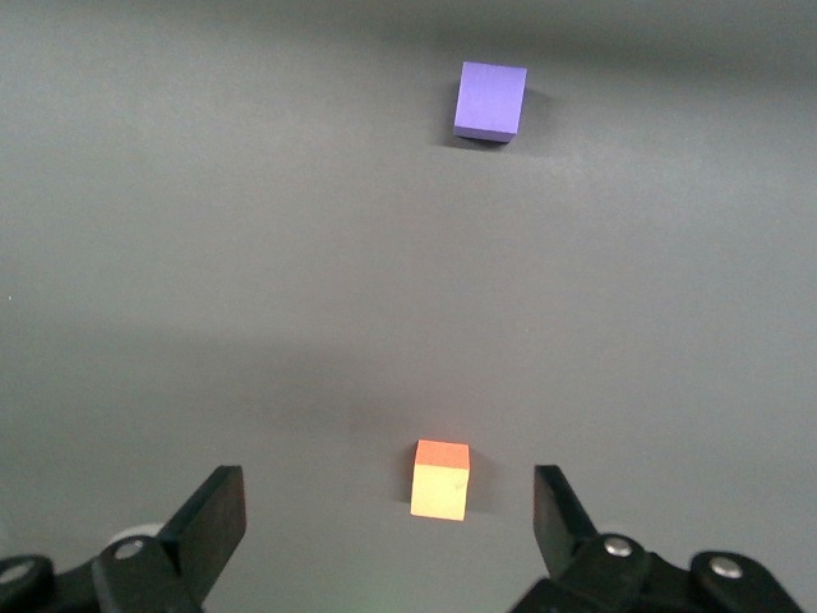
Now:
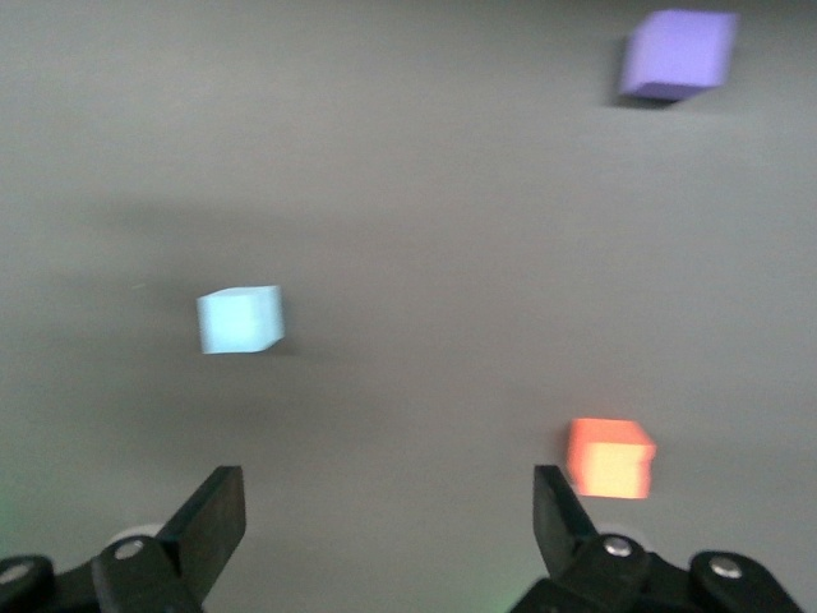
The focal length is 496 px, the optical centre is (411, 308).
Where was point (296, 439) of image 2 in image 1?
[159, 453]
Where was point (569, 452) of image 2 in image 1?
[414, 473]
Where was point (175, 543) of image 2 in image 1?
on the gripper
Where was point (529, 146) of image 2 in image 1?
[364, 182]
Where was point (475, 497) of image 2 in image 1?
[327, 514]
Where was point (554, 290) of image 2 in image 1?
[393, 318]
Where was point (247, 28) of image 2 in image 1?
[105, 68]
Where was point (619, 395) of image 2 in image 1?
[459, 419]
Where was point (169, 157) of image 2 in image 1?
[36, 185]
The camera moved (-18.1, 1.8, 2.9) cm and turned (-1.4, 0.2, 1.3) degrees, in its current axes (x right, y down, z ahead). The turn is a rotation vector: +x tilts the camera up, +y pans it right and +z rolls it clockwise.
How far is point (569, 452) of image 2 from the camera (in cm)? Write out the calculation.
Match in image 1: (414, 473)
Lens distortion: small
Without the rotation = (414, 473) rotated by (1.4, -0.2, -1.3) degrees = (416, 460)
Parallax in x = 416 - 569 = -153 px
Pixels from centre = 416 - 411 = 5 px
Depth = (focal length * move right - pixels from centre * move ahead) / parallax = (496 * (-18.1) - 5 * 2.9) / (-153) = (-8977.6 - 14.5) / (-153) = -8992.1 / (-153) = 58.8 cm
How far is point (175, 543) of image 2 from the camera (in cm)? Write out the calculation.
Match in image 1: it moves with the camera, so can't triangulate
Depth ~ 11.4 cm
